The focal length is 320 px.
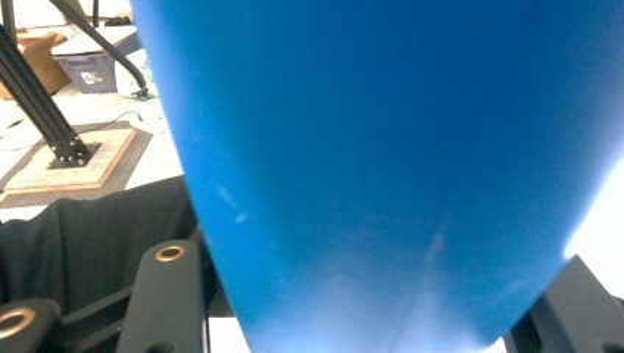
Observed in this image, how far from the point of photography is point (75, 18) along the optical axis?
186.6cm

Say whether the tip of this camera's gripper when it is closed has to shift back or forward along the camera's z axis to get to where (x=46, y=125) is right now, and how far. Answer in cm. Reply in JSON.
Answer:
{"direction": "forward", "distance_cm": 133.8}

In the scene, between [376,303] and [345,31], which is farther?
[376,303]

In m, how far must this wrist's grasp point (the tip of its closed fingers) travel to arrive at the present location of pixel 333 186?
0.07

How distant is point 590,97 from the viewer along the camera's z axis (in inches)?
1.46

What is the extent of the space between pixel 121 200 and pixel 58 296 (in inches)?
5.15

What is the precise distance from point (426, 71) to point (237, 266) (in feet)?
0.16

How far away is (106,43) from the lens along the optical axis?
193.6 cm

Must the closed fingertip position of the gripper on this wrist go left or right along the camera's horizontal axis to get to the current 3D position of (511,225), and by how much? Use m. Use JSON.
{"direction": "right", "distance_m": 0.022}

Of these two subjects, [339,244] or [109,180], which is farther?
[109,180]

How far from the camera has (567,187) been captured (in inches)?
1.78

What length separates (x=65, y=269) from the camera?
340mm

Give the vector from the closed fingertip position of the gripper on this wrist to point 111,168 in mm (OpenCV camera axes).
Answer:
(-976, -44, 1423)

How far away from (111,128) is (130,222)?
171.3 centimetres

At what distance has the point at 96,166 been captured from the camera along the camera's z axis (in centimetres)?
153.2

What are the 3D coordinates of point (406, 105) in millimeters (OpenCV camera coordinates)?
(12, -9, 39)

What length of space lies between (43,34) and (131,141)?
149.9 centimetres

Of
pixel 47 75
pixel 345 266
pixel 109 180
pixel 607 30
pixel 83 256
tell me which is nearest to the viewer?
pixel 607 30

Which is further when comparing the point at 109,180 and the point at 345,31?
the point at 109,180

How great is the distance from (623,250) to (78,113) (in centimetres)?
247.7

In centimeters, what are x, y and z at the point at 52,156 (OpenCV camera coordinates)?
(-133.1, -10.0, 162.9)

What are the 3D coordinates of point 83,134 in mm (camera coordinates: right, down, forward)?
(-1277, -233, 1776)

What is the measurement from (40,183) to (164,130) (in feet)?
1.98

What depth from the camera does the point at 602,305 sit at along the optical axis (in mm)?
62

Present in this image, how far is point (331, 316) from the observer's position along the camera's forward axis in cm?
6.6

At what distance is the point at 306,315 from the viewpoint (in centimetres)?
6.6

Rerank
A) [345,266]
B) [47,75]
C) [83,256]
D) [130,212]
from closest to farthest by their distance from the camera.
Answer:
1. [345,266]
2. [83,256]
3. [130,212]
4. [47,75]
